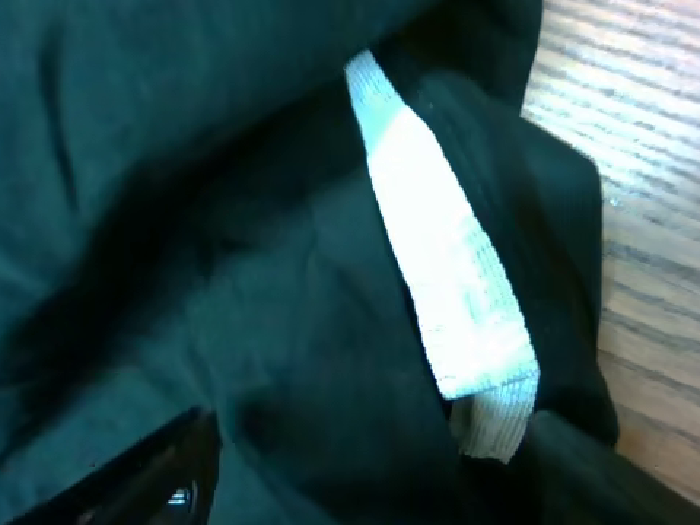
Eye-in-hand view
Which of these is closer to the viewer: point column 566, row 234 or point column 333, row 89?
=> Point column 566, row 234
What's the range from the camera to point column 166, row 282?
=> 16.3 cm
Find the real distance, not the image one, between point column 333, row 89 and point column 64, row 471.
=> 17.0 cm
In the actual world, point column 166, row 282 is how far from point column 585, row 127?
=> 13.7 cm
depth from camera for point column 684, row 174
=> 11.2 cm
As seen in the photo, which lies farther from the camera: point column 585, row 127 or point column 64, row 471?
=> Point column 64, row 471
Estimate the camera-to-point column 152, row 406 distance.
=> 16.7 cm
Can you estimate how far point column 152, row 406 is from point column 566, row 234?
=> 14.4 cm
